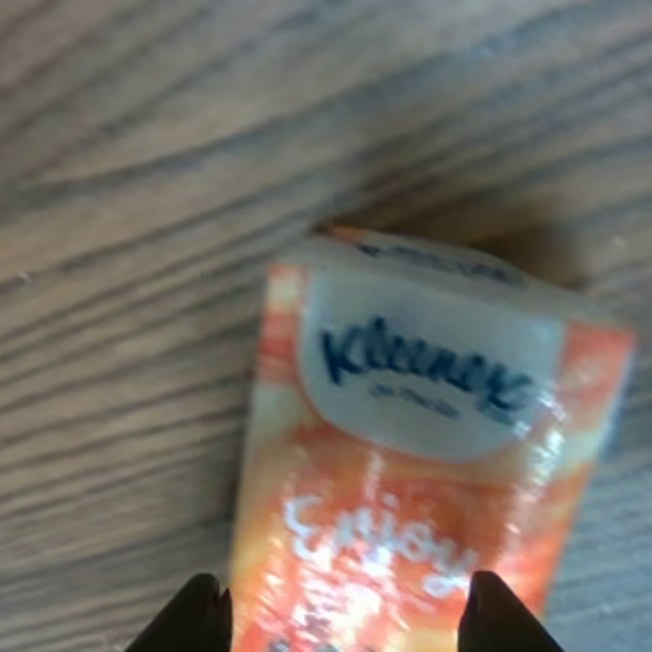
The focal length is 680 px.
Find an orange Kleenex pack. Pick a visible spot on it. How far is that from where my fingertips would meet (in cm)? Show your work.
Where the fingertips would meet: at (328, 612), depth ≈ 9.5 cm
Orange Kleenex pack: at (441, 373), depth ≈ 8.9 cm
Forward = object depth - fingertip depth = 8.9 - 9.5 = -0.6 cm
Right of the fingertips ≈ 1.5 cm
Down from the fingertips ≈ -3.4 cm
Total distance = √(forward² + right² + down²) = √((-0.6)² + 1.5² + (-3.4)²) = 3.8 cm
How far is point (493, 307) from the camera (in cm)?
8.6
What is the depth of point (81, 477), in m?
0.14
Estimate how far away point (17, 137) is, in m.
0.12
